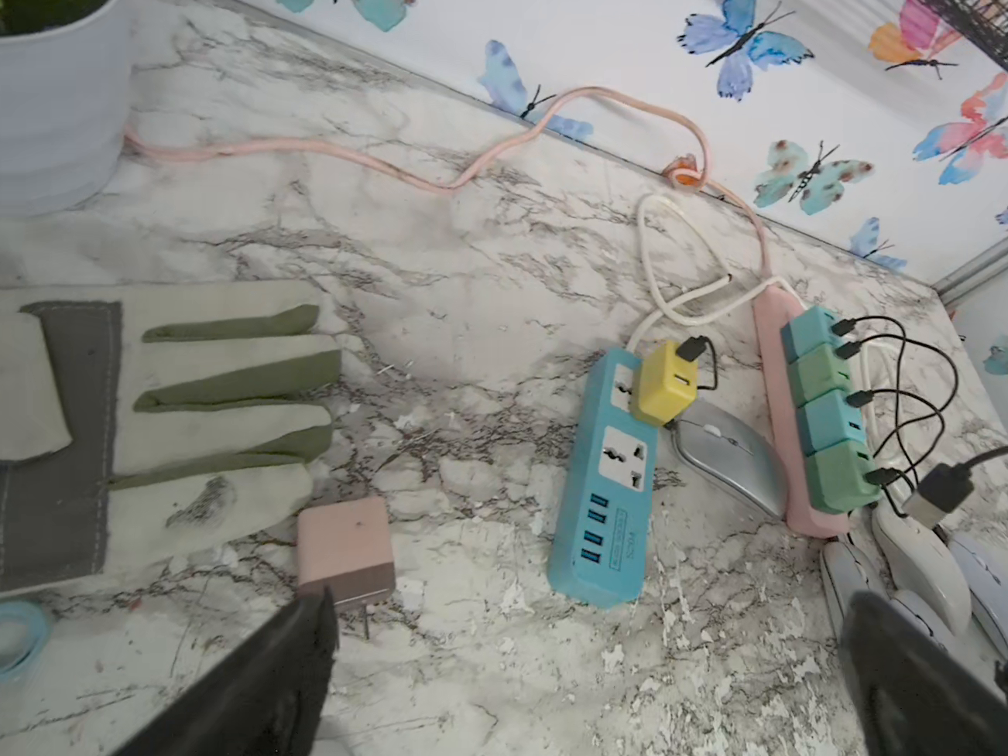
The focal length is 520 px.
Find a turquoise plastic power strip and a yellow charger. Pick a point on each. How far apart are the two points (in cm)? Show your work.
Turquoise plastic power strip: at (599, 543), depth ≈ 30.8 cm
Yellow charger: at (666, 372), depth ≈ 33.9 cm
Offset in the image plane ≈ 10.2 cm
Depth offset = 33.9 − 30.8 = 3.1 cm
Straight-line distance = √(offset in the image plane² + depth offset²) = √(10.2² + 3.1²) = 10.7 cm
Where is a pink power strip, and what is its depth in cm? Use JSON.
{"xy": [775, 307], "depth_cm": 52.2}
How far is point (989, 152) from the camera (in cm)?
64.4
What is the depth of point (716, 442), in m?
0.405
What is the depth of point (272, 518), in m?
0.253
